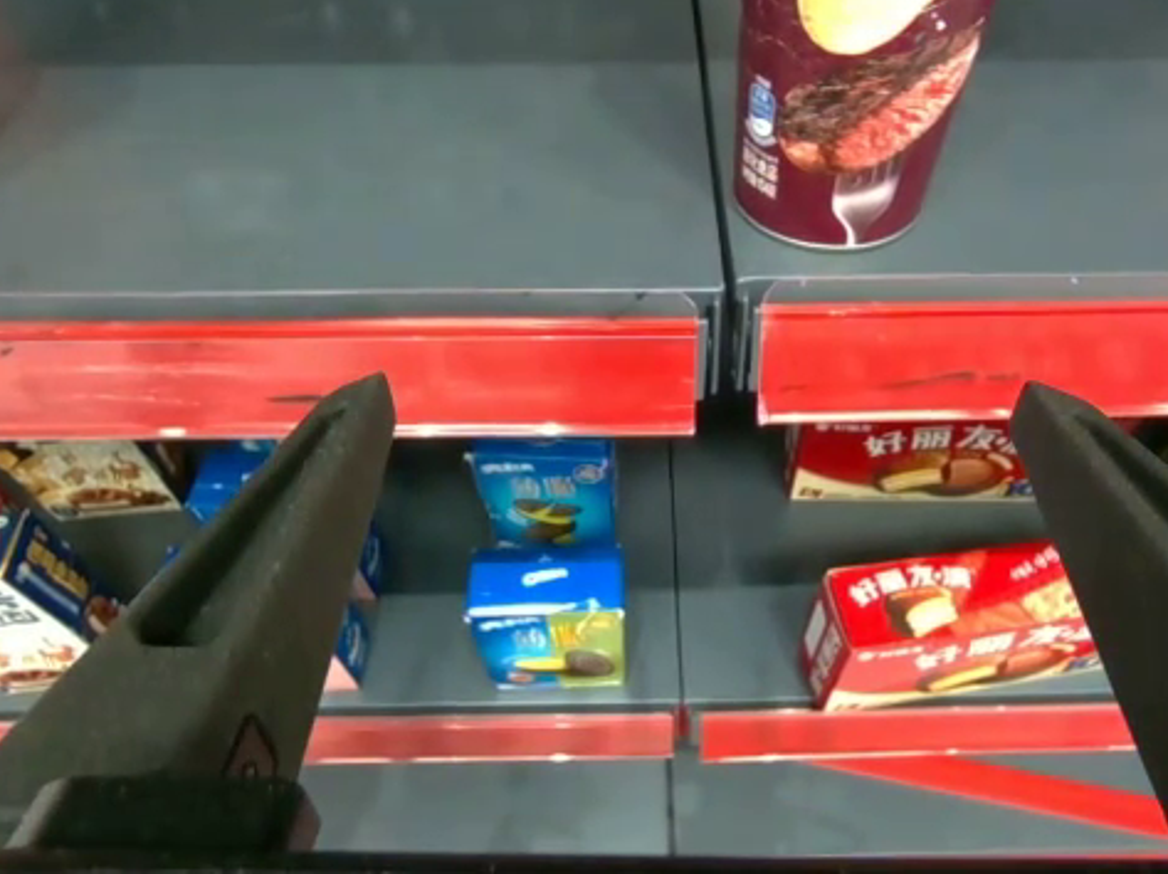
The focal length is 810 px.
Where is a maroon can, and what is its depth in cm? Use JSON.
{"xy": [855, 58], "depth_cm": 21.7}
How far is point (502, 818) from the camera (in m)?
0.830
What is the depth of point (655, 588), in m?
0.618
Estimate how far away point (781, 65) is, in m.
0.227
